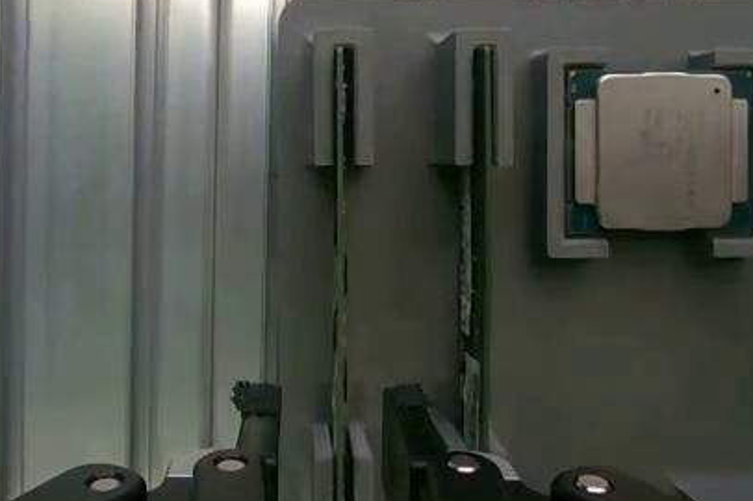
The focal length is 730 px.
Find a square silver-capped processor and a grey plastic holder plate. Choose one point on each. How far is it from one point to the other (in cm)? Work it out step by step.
Square silver-capped processor: pixel (664, 123), depth ≈ 19.8 cm
Grey plastic holder plate: pixel (657, 359), depth ≈ 21.3 cm
Offset across the image ≈ 6.8 cm
Depth offset = 21.3 - 19.8 = 1.5 cm
Total distance = sqrt(offset across the image^2 + depth offset^2) = sqrt(6.8^2 + 1.5^2) = 7.0 cm
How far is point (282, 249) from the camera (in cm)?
21.2
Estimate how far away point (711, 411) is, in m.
0.214
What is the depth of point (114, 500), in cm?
9.5
